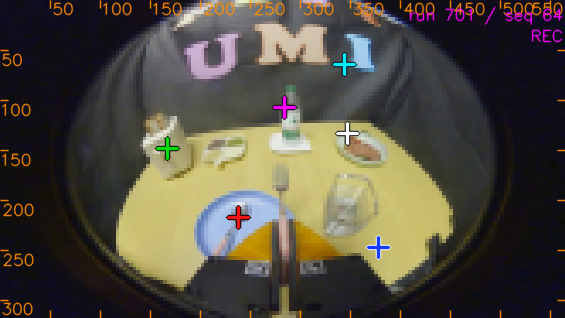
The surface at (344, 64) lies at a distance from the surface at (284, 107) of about 49.6 cm.
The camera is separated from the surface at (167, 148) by 32.0 cm.
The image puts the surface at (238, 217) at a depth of 27.1 cm.
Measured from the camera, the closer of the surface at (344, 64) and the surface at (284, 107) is the surface at (284, 107).
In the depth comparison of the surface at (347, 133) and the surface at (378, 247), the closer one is the surface at (378, 247).
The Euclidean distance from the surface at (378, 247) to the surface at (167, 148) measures 60.7 cm.
